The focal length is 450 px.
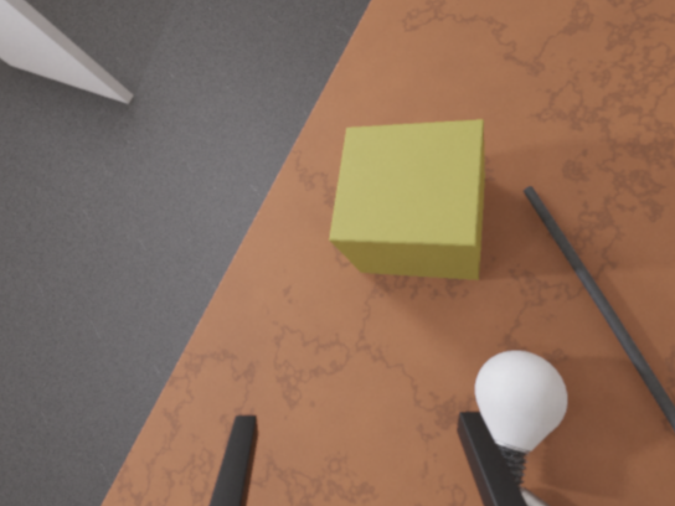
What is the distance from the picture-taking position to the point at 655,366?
203mm

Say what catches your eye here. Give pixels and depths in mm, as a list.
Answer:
- block (412, 199): 201 mm
- bulb (520, 404): 182 mm

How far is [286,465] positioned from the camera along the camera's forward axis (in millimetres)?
239

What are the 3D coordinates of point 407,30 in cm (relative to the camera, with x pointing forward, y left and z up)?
(30.3, -4.7, 15.0)

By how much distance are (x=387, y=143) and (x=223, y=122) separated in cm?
110.3

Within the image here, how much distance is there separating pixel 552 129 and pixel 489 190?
0.158ft

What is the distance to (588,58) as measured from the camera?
257 mm

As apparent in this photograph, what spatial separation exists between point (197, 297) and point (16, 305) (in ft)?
2.001

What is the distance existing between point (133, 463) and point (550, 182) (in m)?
0.290

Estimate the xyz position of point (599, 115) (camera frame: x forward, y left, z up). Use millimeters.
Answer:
(245, -141, 74)

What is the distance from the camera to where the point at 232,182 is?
114.3 centimetres

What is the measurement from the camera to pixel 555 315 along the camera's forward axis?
0.728 ft

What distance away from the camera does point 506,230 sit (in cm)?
24.2

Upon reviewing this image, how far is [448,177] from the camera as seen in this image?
0.199 meters

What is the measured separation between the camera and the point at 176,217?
116.6 cm
